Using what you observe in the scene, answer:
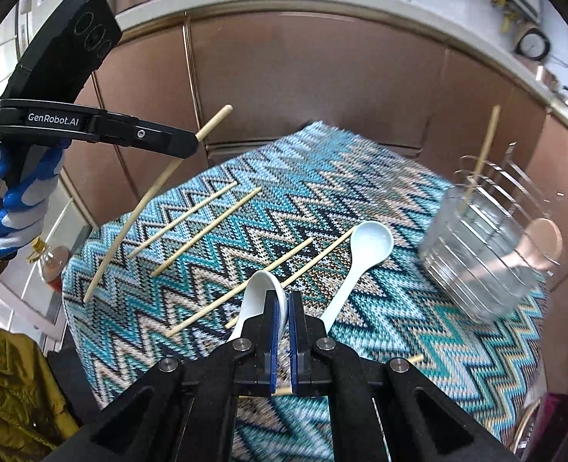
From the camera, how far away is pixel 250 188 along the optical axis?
1.141 feet

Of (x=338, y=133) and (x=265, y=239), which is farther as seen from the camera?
(x=338, y=133)

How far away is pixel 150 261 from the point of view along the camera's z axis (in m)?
0.260

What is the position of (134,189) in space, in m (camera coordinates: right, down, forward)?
(-0.451, -0.127, 0.606)

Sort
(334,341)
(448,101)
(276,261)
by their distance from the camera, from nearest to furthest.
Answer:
(334,341) < (276,261) < (448,101)

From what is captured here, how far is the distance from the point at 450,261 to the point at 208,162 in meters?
0.556

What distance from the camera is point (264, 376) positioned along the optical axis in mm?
68

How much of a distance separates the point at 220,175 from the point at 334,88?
31.4 cm

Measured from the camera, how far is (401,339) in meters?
0.195

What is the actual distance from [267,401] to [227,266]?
0.486 ft

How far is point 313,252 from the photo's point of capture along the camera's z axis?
26.9cm

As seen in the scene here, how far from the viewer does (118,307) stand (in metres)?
0.213

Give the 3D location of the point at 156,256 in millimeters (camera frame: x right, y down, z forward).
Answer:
(-160, 31, 265)

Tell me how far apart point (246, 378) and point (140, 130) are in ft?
0.453

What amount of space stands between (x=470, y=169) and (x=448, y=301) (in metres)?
0.639

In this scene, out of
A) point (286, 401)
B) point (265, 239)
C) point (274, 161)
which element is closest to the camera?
point (286, 401)

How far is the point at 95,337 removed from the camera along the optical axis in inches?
7.14

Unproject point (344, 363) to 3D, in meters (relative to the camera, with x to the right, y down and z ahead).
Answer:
(0.020, 0.044, 0.069)

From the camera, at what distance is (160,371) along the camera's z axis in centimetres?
6.0

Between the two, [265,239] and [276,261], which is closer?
[276,261]

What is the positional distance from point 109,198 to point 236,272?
642 mm

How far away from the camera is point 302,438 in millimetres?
138

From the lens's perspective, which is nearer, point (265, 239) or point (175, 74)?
point (265, 239)
